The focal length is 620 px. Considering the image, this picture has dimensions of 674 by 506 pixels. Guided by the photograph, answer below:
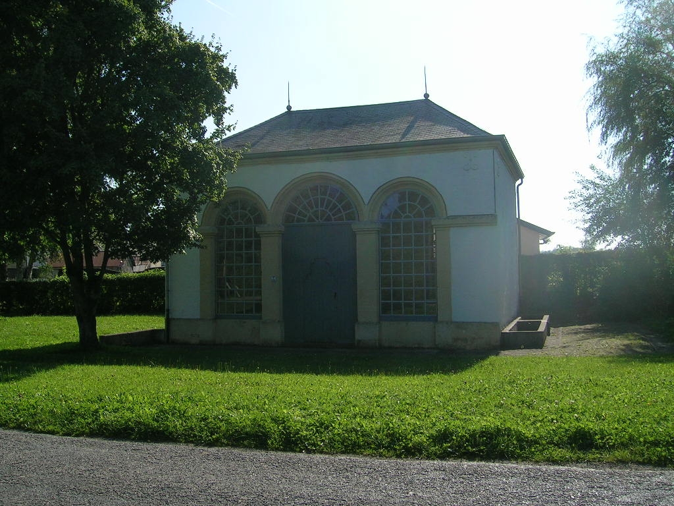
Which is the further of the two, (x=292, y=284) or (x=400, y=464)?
(x=292, y=284)

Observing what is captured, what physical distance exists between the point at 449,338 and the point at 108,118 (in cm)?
813

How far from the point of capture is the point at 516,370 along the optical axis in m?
9.80

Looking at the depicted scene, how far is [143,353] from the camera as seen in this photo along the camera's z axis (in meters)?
13.0

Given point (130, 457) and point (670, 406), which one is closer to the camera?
point (130, 457)

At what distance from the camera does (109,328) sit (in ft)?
60.9

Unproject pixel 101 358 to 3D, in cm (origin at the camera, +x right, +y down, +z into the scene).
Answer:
(-456, 205, 1195)

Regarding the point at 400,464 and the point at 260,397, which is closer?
the point at 400,464

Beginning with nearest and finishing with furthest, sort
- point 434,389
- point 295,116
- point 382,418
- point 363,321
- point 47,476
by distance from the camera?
1. point 47,476
2. point 382,418
3. point 434,389
4. point 363,321
5. point 295,116

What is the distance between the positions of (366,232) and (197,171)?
13.5 ft

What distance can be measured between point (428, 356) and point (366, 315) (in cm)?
210

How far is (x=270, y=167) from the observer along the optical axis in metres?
15.0

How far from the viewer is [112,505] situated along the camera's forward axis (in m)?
4.32

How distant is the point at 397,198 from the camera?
14164mm

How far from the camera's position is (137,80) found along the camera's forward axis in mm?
11641

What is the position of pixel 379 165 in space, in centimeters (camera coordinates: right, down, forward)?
(97, -201, 1414)

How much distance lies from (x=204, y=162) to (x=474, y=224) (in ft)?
19.2

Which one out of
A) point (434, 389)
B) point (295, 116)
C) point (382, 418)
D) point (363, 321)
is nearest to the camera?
point (382, 418)

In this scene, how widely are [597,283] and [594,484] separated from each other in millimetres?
18148

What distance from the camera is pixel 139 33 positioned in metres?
11.5

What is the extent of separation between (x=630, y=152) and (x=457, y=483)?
1645 cm

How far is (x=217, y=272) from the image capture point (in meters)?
15.4

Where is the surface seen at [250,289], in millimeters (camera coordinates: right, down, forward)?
(-2126, 897, 15156)
